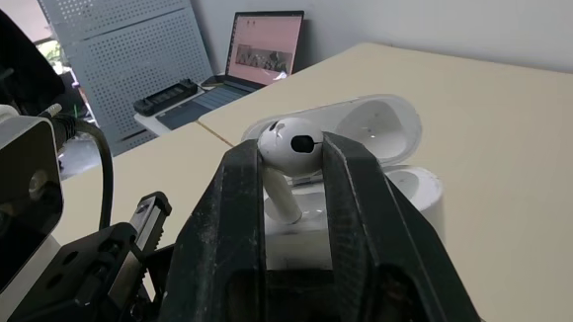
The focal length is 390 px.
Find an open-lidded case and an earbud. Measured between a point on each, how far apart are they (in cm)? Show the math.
Open-lidded case: at (382, 121), depth ≈ 11.8 cm
Earbud: at (290, 143), depth ≈ 9.5 cm
Gap across the image ≈ 3.1 cm
Depth gap = 11.8 − 9.5 = 2.3 cm
Total distance = √(gap across the image² + depth gap²) = √(3.1² + 2.3²) = 3.9 cm
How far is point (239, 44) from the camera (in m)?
1.148
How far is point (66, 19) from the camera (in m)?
1.284
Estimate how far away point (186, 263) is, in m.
0.061
